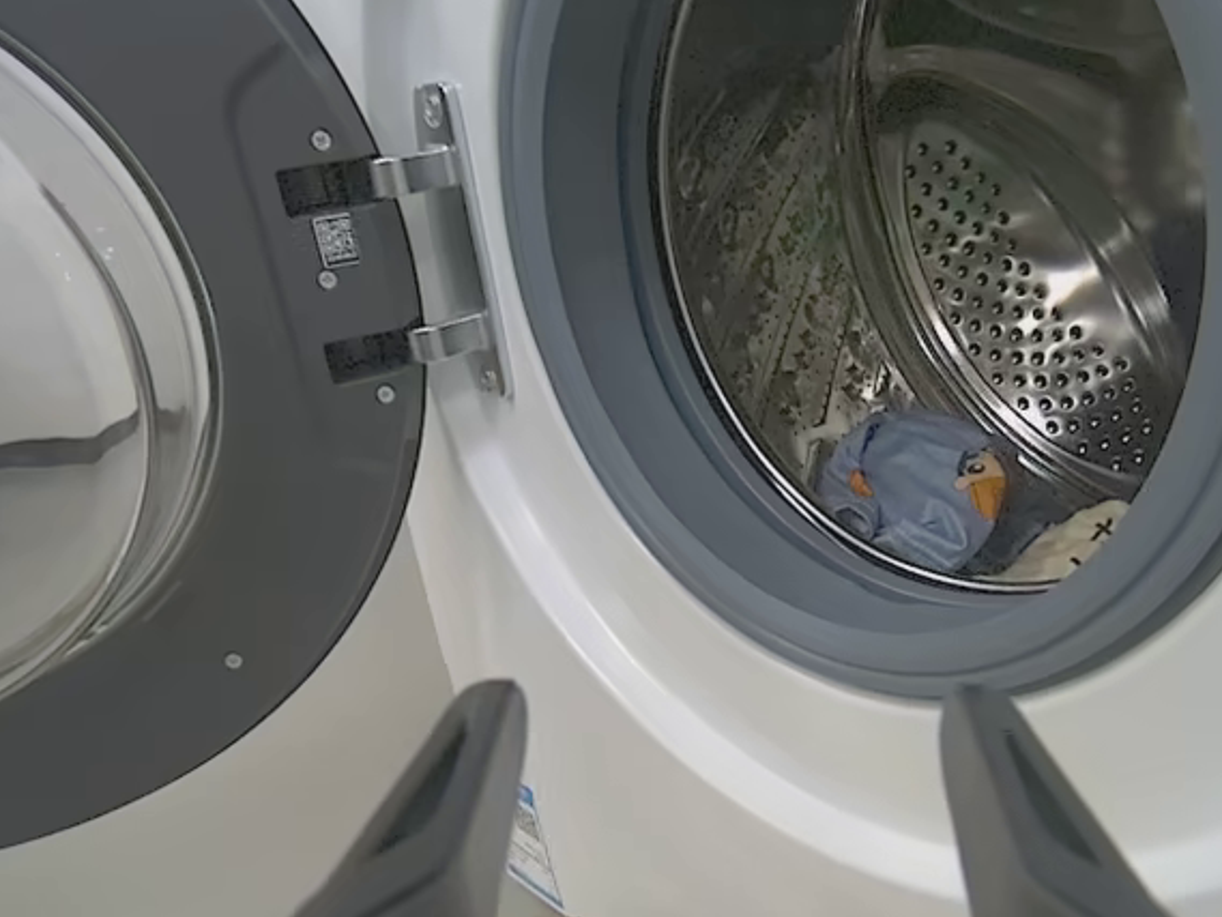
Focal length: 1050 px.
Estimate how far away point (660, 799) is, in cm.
52.3
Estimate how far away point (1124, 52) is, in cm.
56.2
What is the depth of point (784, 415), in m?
0.57
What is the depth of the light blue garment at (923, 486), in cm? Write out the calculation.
Actual span ≈ 8.2 cm
Edges: (830, 456), (975, 504)
Apparent span = √((975 - 830)² + (504 - 456)²) = 153 px
Distance = focal length · actual span / apparent span = 1050 · 8.2 / 153 = 56.3 cm
